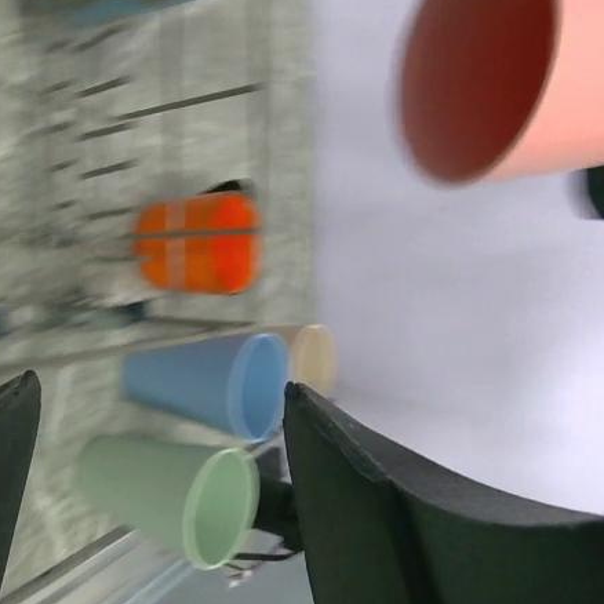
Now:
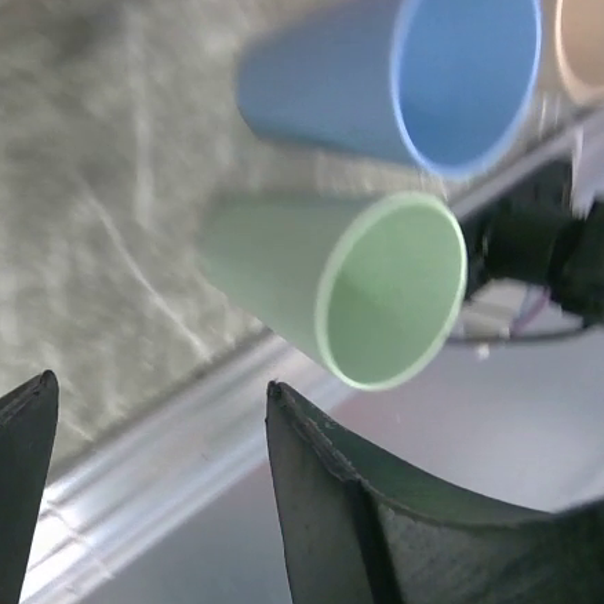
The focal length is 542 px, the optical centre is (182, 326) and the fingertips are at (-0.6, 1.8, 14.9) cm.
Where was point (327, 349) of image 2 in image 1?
[191, 533]
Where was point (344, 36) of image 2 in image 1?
[204, 354]
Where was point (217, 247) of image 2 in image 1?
[95, 466]
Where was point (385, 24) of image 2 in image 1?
[232, 353]
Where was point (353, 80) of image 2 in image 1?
[208, 378]
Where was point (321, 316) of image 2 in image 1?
[189, 511]
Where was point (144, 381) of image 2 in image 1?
[17, 568]
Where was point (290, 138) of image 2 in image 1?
[150, 403]
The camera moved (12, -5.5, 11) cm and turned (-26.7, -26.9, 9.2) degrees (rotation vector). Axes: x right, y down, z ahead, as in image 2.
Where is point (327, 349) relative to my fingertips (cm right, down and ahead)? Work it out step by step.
In image 1: (191, 533)
Lens distortion: small
Without the rotation = (191, 533) rotated by (26.7, 26.9, -9.2) degrees = (478, 250)
Parallax in x = 478 - 327 = 151 px
Pixels from centre = 478 - 182 = 296 px
Depth = (focal length · move right - pixels from centre · move ahead) / parallax = (542 · 12 - 296 · 11) / 151 = (6504 - 3256) / 151 = 3248 / 151 = 21.5 cm
Right of the camera = (x - centre x) · depth / focal length = (327 - 182) · 21.5 / 542 = 5.8 cm
Down from the camera = (y - centre y) · depth / focal length = (349 - 326) · 21.5 / 542 = 0.9 cm
From the fingertips = (right, down, depth) - fingertips = (5.8, 0.9, 21.5) - (-0.6, 1.8, 14.9) = (6.4, -0.9, 6.6) cm
Would closing now pinch that exact spot? no
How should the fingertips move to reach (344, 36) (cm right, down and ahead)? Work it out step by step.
In image 1: (204, 354)
Lens distortion: small
Without the rotation = (204, 354) rotated by (26.7, 26.9, -9.2) degrees = (488, 36)
Parallax in x = 488 - 344 = 144 px
Pixels from centre = 488 - 182 = 306 px
Depth = (focal length · move right - pixels from centre · move ahead) / parallax = (542 · 12 - 306 · 11) / 144 = (6504 - 3366) / 144 = 3138 / 144 = 21.8 cm
Right of the camera = (x - centre x) · depth / focal length = (344 - 182) · 21.8 / 542 = 6.5 cm
Down from the camera = (y - centre y) · depth / focal length = (36 - 326) · 21.8 / 542 = -11.7 cm
From the fingertips = (right, down, depth) - fingertips = (6.5, -11.7, 21.8) - (-0.6, 1.8, 14.9) = (7.1, -13.5, 6.9) cm
Would closing now pinch that exact spot? no
